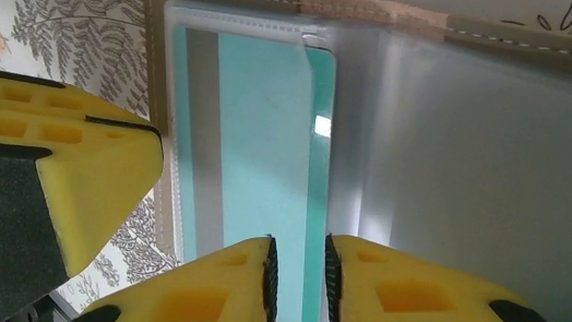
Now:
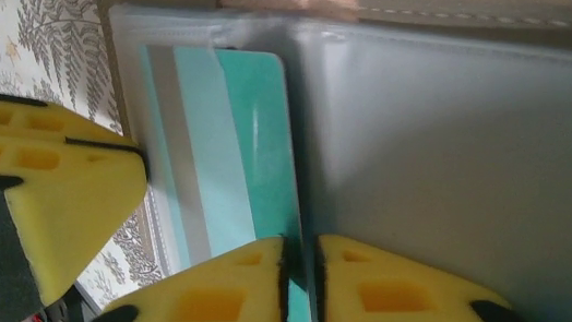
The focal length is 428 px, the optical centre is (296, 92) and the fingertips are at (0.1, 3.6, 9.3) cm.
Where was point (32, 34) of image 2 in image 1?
[32, 28]
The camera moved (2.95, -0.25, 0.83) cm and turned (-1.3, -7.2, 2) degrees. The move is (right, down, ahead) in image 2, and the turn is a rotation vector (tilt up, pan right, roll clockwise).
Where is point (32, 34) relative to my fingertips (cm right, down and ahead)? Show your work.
Match in image 1: (32, 28)
Lens distortion: small
Without the rotation = (32, 28) rotated by (1.3, 7.2, -2) degrees = (98, 30)
Shift in x = 98 - 32 = 66 px
Pixels from centre = 98 - 296 = -198 px
Depth = (focal length × move right - pixels from centre × move ahead) / shift = (428 × 2.95 - (-198) × 0.83) / 66 = (1262.6 - (-164.34)) / 66 = 1426.94 / 66 = 21.6 cm
Right of the camera ≈ -13.6 cm
Down from the camera ≈ -3.0 cm
From the fingertips = (right, down, depth) - fingertips = (-13.6, -3.0, 21.6) - (0.1, 3.6, 9.3) = (-13.7, -6.6, 12.3) cm
Is that point where the fingertips would close? no
